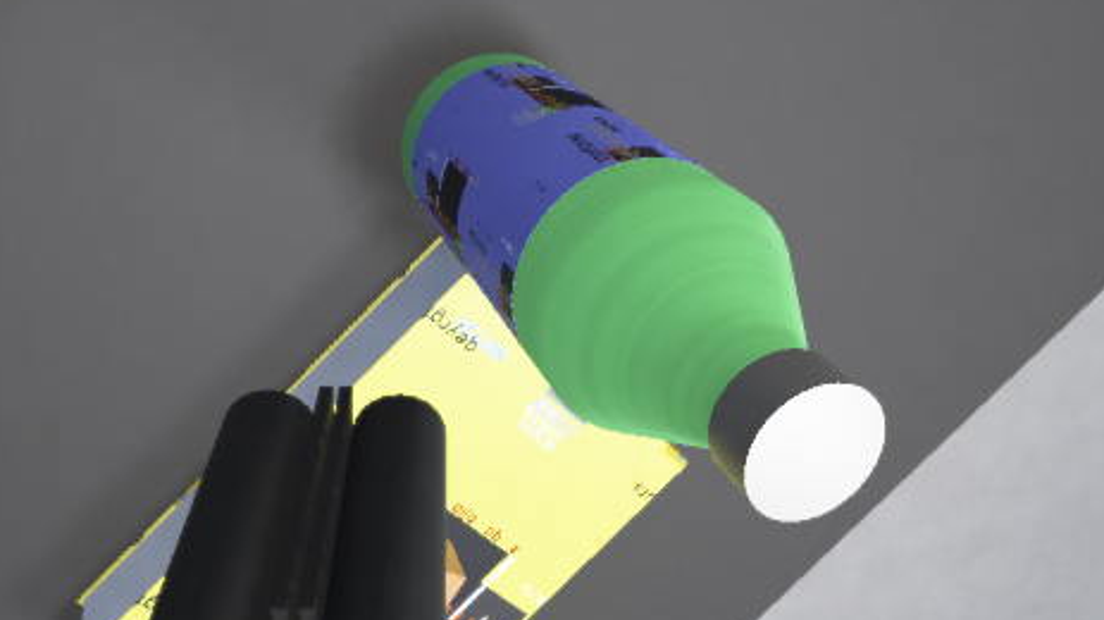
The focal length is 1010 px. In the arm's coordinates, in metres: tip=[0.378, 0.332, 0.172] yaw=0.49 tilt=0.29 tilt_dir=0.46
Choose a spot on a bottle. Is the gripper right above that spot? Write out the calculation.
Bottle: pixel (637, 282)
Where the gripper would land: (203, 33)
Gap right in the image ≈ 0.078 m
Gap up in the image ≈ -0.024 m
Image right, in the arm's axes = (cos(yaw), sin(yaw)) = (cos(0.49), sin(0.49)) = (0.882, 0.471)
Image up, in the arm's axes = (-sin(yaw), cos(yaw)) = (-0.471, 0.882)
Move = gap right · image right + gap up · image up = 0.078 · (0.882, 0.471) + (-0.024) · (-0.471, 0.882) = (0.080, 0.016) m
Target = tip + move = (0.378, 0.332) + (0.080, 0.016) = (0.458, 0.348) m
Distance to move = √(0.080² + 0.016²) = 0.082 m
Lined up (within 0.02 m)? 0.082 ≥ 0.02, so no
